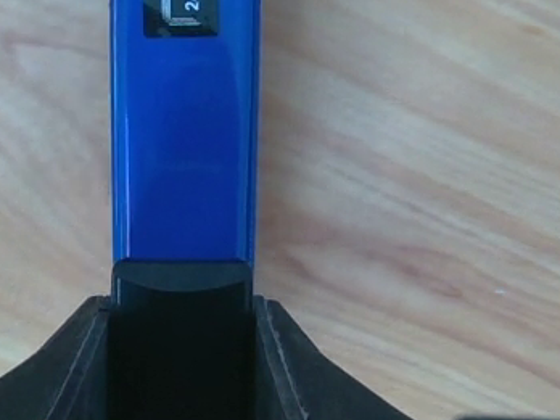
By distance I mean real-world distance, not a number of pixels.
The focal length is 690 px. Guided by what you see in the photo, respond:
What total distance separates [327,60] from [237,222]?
52 millimetres

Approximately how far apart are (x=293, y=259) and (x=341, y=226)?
0.59 inches

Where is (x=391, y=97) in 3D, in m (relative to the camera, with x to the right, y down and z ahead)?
(0.026, -0.026, 0.169)

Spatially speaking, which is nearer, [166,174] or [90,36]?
[166,174]

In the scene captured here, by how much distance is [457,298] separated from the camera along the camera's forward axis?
0.188m

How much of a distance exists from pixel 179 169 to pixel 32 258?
7.0 centimetres

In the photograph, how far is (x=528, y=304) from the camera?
7.49 inches

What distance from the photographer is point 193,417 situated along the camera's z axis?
130 mm

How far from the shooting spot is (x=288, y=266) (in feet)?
0.598

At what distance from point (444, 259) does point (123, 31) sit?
0.103 m

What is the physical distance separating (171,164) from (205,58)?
2.1 cm

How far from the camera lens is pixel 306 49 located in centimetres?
16.3

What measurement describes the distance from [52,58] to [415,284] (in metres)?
0.108

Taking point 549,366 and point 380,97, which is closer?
point 380,97

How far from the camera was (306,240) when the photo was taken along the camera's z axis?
0.180m

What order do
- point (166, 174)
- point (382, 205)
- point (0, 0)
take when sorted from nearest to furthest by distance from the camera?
1. point (166, 174)
2. point (0, 0)
3. point (382, 205)

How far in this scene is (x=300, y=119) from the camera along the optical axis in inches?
6.66

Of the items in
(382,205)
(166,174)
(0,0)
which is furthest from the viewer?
(382,205)

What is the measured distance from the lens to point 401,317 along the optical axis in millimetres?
189

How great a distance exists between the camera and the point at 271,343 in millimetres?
112

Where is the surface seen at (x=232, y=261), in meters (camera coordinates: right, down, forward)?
(-0.009, 0.010, 0.133)

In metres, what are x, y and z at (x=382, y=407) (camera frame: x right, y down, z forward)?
(0.012, 0.025, 0.088)
